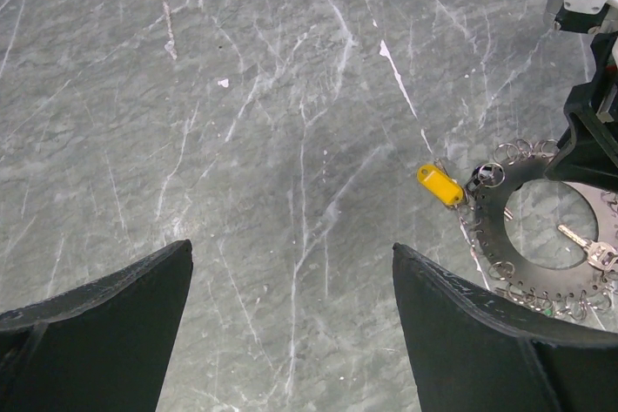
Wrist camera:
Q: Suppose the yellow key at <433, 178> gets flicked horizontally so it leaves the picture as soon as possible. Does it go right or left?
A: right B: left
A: A
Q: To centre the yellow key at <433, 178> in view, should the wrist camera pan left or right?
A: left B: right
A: B
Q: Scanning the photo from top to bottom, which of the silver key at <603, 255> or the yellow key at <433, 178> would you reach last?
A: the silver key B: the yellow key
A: A
